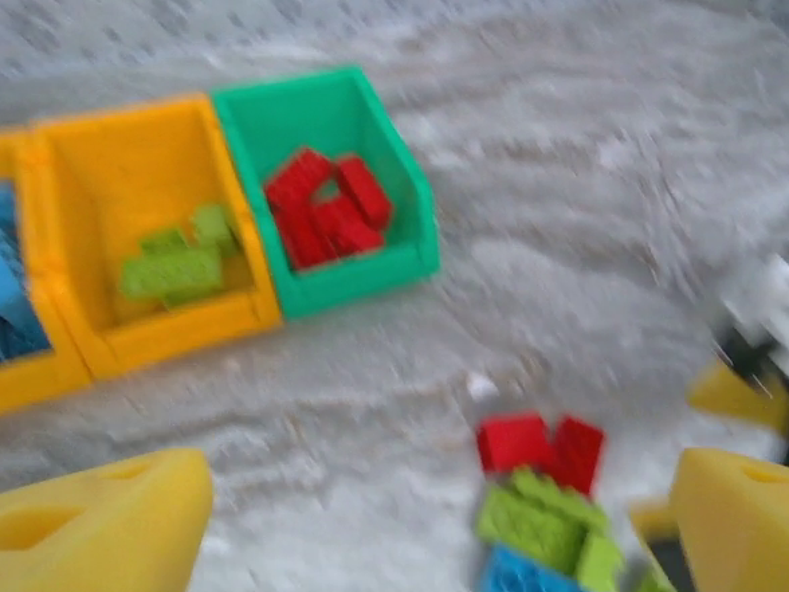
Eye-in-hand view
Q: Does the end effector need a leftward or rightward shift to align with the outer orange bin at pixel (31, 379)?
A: left
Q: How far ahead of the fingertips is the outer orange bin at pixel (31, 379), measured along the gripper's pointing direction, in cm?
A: about 18.6 cm
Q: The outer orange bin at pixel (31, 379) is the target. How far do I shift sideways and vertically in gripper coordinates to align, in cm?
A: left 24.6 cm, down 11.7 cm
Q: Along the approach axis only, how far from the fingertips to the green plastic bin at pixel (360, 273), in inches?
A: about 10.7 in
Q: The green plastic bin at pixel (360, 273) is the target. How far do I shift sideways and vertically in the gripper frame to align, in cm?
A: left 5.7 cm, down 8.6 cm
